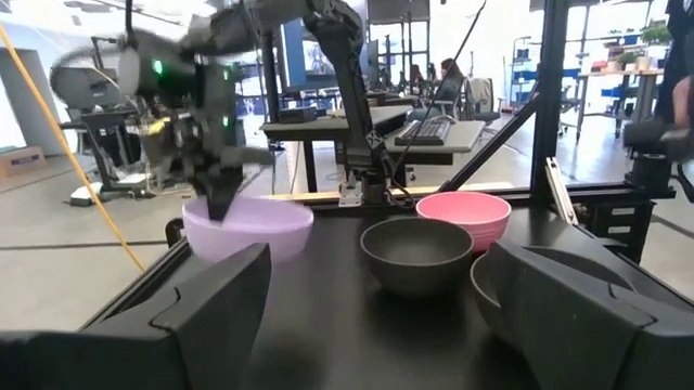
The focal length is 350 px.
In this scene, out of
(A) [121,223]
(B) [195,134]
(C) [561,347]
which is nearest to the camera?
(C) [561,347]

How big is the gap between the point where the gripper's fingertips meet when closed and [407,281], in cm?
32.8

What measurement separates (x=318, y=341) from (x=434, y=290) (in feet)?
0.508

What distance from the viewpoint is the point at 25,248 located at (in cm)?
285.1

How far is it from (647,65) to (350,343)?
15.002 feet

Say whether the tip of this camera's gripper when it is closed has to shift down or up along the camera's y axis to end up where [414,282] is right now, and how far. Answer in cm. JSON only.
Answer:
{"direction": "down", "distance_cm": 8.2}

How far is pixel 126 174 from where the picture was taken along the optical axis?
403.7 centimetres

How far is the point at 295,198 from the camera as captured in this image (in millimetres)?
867

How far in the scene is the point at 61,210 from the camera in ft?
12.232

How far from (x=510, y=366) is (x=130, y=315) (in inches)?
15.17

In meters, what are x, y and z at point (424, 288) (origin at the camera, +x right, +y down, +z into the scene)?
(0.092, 0.111, 0.430)

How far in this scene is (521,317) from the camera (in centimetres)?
9.0

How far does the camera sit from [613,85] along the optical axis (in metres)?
3.880

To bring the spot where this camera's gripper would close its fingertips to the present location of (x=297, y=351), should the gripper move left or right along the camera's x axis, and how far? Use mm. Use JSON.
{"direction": "left", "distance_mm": 69}

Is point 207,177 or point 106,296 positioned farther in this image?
point 106,296

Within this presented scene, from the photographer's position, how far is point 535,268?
0.276 ft

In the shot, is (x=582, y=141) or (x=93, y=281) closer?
(x=93, y=281)

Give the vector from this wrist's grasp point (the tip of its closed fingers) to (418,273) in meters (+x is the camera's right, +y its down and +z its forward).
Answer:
(0.070, 0.069, 0.303)

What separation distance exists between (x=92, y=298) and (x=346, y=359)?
2.341 m

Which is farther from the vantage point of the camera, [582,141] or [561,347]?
[582,141]

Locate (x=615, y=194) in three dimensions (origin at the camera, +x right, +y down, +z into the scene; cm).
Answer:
(57.5, -0.9, 75.2)

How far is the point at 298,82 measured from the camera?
124.7 cm

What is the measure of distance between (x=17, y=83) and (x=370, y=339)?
634.8 centimetres

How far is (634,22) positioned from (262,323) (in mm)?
5334

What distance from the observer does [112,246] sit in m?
2.772

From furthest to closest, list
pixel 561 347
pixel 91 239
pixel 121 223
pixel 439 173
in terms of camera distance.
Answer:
pixel 121 223
pixel 91 239
pixel 439 173
pixel 561 347

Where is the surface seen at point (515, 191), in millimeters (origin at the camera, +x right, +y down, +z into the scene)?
(379, -16, 800)
